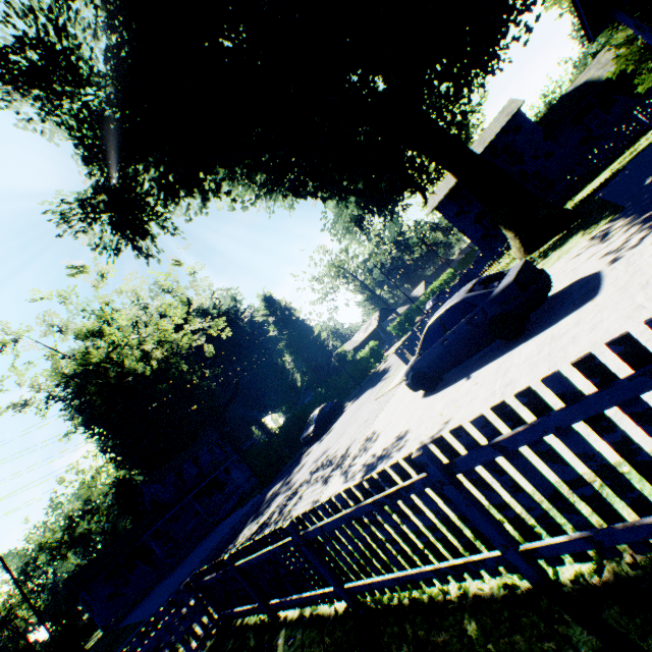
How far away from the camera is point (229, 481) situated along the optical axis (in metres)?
43.0

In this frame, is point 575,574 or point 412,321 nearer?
point 575,574

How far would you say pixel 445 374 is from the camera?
10195 mm

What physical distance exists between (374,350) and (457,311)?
3530 centimetres

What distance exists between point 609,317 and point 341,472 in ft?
26.9

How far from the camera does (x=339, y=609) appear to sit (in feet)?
14.1

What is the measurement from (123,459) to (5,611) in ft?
109

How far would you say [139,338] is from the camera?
27.5m

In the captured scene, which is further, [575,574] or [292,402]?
[292,402]

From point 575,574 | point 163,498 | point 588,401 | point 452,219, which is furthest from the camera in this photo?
point 163,498

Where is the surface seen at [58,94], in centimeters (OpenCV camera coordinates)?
(-1126, -976, 1373)

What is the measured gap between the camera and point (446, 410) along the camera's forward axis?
7395 millimetres

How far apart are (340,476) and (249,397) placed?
186ft

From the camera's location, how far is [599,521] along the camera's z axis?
2521 mm

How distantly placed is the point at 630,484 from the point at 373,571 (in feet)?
9.14

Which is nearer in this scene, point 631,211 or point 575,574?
point 575,574

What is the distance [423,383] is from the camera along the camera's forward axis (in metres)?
9.87

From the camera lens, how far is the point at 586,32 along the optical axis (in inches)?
408

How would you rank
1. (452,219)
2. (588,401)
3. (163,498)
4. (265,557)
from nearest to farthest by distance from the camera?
(588,401)
(265,557)
(452,219)
(163,498)

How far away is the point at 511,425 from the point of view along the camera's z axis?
2215mm

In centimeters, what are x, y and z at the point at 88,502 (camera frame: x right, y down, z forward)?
(-5140, 3819, 7044)

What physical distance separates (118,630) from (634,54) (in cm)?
5370

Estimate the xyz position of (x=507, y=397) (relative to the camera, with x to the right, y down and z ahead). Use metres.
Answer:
(3.06, 1.21, 5.48)
